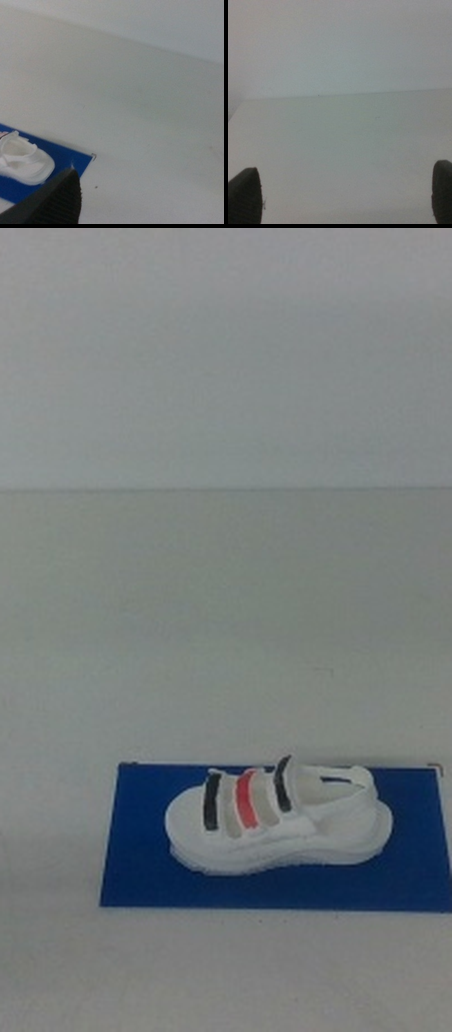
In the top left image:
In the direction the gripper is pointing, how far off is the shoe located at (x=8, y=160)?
Around 21 cm to go.
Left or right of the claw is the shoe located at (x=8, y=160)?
It's left for the shoe located at (x=8, y=160).
